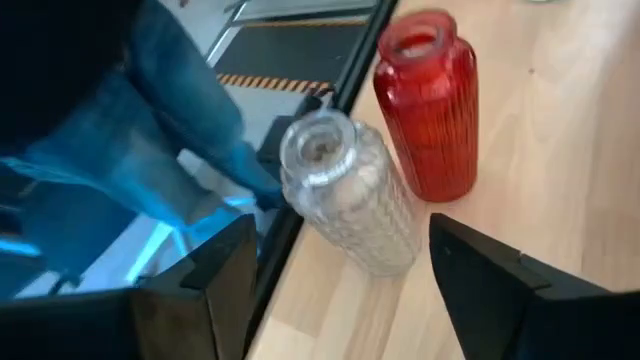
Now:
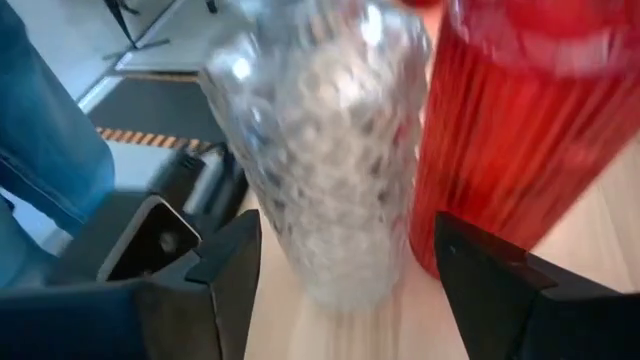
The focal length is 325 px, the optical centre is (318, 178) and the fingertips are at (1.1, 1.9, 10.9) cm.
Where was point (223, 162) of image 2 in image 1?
[332, 99]
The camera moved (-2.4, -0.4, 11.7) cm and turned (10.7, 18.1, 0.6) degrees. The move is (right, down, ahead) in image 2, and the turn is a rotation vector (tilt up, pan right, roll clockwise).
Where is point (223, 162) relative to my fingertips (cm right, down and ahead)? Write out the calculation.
Same point in image 1: (332, 99)
Lens distortion: small
Without the rotation = (332, 99) rotated by (-10.7, -18.1, -0.6) degrees = (227, 160)
Disparity in x = 227 − 223 = 4 px, too small to triangulate
Estimated depth ≈ 20.2 cm
Right of the camera = (x − centre x) × depth ÷ focal length = (223 − 318) × 20.2 ÷ 325 = -5.9 cm
Down from the camera = (y − centre y) × depth ÷ focal length = (162 − 178) × 20.2 ÷ 325 = -1.0 cm
Offset = (right, down, depth) − fingertips = (-5.9, -1.0, 20.2) − (1.1, 1.9, 10.9) = (-7.0, -2.9, 9.3) cm
Would closing now pinch that exact spot? no
